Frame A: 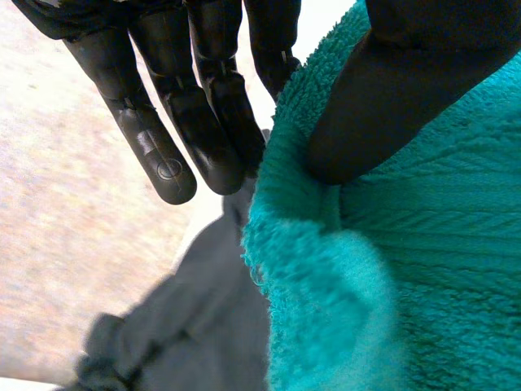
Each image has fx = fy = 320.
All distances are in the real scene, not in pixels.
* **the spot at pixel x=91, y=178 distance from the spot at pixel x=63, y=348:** 292 millimeters.
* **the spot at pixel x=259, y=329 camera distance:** 207 millimeters.
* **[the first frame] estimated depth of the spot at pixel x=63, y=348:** 535 millimeters.
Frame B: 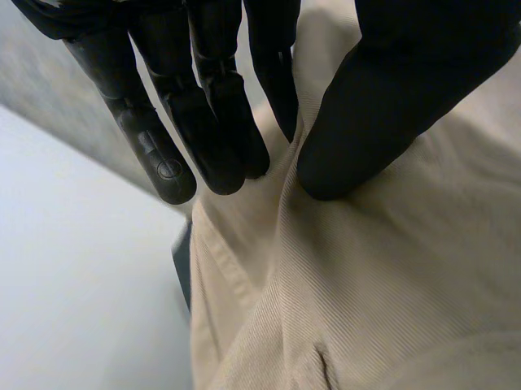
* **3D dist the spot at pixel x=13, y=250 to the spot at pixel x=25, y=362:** 118 millimeters.
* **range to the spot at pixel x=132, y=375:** 354 millimeters.
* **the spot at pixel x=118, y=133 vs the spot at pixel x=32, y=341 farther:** The spot at pixel x=118, y=133.
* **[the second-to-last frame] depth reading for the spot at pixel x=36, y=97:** 491 millimeters.
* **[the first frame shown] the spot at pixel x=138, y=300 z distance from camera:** 579 millimeters.
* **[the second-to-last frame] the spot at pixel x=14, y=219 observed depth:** 491 millimeters.
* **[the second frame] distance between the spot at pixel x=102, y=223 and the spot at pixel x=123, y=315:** 126 millimeters.
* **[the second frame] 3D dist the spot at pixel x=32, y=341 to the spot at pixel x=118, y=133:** 288 millimeters.
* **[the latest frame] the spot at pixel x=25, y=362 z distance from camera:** 306 millimeters.
